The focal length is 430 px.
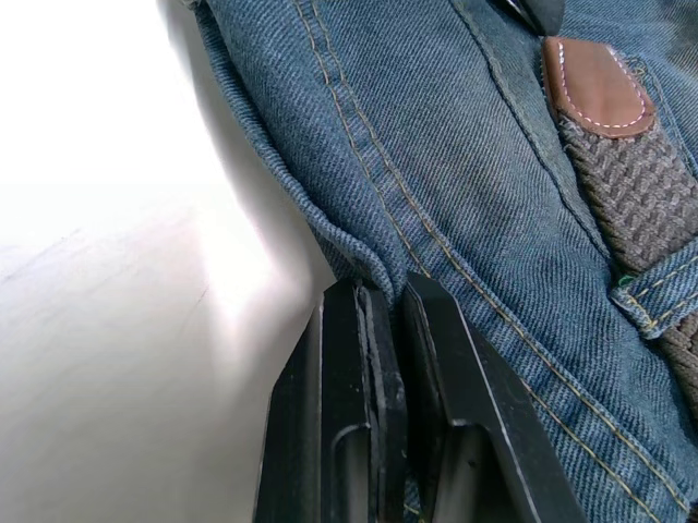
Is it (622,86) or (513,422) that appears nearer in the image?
(513,422)

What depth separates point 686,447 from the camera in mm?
97

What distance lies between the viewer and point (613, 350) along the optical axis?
3.88 inches

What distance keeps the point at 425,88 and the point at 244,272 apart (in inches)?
2.66

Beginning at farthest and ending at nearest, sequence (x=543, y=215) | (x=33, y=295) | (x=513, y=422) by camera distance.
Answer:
(x=543, y=215), (x=33, y=295), (x=513, y=422)

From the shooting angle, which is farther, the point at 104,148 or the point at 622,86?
the point at 622,86

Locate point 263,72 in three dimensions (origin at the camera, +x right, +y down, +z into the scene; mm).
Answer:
(-18, -40, 93)

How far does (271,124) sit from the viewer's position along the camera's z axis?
94 mm

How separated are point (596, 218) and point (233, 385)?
0.352 ft

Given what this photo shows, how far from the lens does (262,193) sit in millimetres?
100

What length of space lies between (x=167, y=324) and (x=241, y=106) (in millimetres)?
51

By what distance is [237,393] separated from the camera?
0.087m

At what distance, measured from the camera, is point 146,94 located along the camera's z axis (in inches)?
3.92

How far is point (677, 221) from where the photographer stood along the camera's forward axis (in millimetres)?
122

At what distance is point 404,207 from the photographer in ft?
0.333

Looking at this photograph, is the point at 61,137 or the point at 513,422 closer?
the point at 513,422

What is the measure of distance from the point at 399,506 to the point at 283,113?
78mm

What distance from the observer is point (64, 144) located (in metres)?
0.090

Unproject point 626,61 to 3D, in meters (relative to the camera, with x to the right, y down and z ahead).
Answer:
(0.102, -0.070, 0.151)

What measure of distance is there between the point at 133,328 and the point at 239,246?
0.028 meters

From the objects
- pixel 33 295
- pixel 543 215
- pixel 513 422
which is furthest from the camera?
pixel 543 215

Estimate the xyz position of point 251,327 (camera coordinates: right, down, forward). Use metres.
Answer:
(-0.021, 0.016, 0.092)

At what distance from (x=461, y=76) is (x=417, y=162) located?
3.2 centimetres
